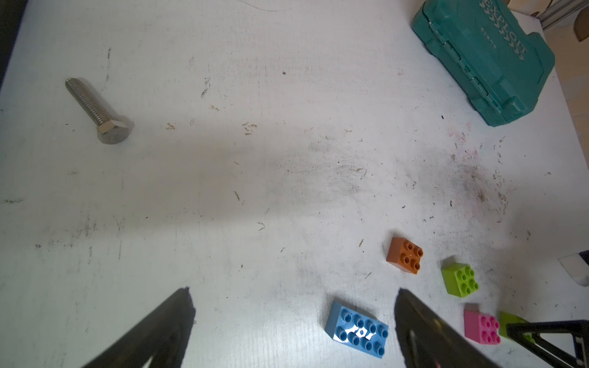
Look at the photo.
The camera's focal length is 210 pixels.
<question>Holding the long blue brick at (356, 330) still, which way must the gripper be shifted, right or left as the camera sees it, to end up at the long blue brick at (356, 330)?
[1] right
[2] left</question>
<answer>[1] right</answer>
<question>If your eyes travel down the frame, which of the metal bolt at (99, 109) or the long blue brick at (356, 330) is the final one they meet?
[1] the long blue brick
[2] the metal bolt</question>
<answer>[1] the long blue brick</answer>
<question>Keeping the long blue brick at (356, 330) visible while masking the metal bolt at (99, 109), from which side of the image should a card slide in: left or right?
[1] right
[2] left</question>
<answer>[2] left</answer>
<question>To hide the metal bolt at (99, 109), which half of the photo should you cover, the left or right?
[1] right
[2] left</question>
<answer>[2] left</answer>
